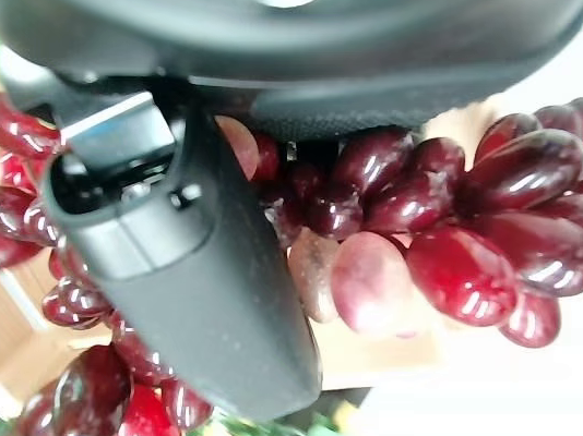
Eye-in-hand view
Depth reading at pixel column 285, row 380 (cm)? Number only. 7.7
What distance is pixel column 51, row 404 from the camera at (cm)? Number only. 8.4
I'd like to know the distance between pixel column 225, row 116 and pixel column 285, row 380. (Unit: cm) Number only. 6.3
